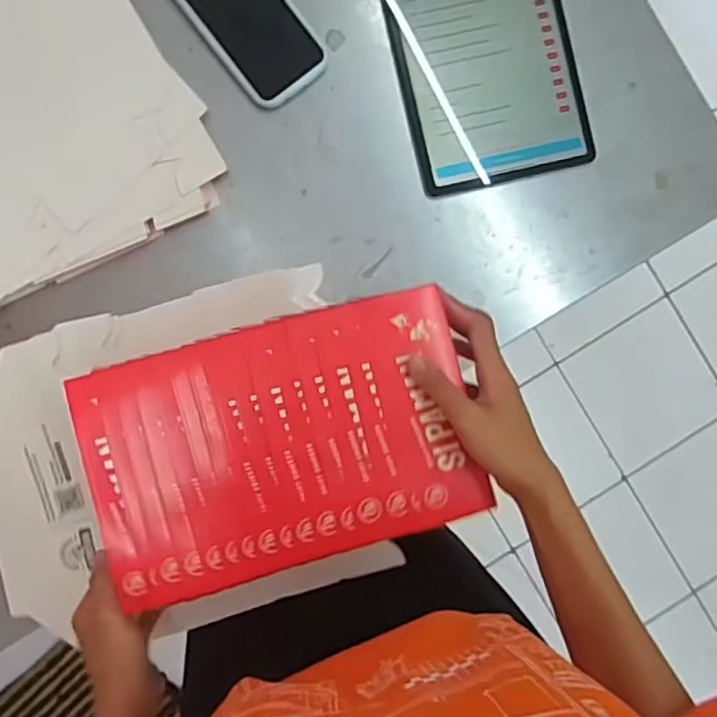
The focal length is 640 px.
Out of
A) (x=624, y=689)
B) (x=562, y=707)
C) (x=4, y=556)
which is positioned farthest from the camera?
(x=4, y=556)

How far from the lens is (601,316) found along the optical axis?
139.2 cm

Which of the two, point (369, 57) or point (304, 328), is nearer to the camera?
point (304, 328)

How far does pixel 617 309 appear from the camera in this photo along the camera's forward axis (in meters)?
1.393

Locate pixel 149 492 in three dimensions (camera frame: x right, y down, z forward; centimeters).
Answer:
(-15.1, 9.6, 45.6)

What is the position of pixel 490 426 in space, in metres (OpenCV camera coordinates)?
(0.092, 0.047, 0.452)

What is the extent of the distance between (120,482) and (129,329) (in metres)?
0.172

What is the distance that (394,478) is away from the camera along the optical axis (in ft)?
1.558

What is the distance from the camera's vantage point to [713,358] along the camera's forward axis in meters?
1.621

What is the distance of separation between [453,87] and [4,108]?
407 millimetres

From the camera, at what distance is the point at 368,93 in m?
0.588

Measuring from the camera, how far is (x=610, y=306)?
54.82 inches

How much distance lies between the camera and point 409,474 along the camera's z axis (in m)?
0.476

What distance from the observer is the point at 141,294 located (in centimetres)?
58.3

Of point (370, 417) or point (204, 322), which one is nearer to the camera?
point (370, 417)

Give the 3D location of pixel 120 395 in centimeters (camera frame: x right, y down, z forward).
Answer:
(-17.4, 2.7, 45.7)

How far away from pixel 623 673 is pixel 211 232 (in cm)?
47.1

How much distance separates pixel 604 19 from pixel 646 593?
4.001 ft

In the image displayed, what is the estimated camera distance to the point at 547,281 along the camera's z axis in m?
0.606

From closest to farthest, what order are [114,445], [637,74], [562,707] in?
[562,707], [114,445], [637,74]

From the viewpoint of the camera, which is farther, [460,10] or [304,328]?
[460,10]

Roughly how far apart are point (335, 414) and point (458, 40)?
37.3 centimetres

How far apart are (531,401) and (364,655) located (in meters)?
1.125
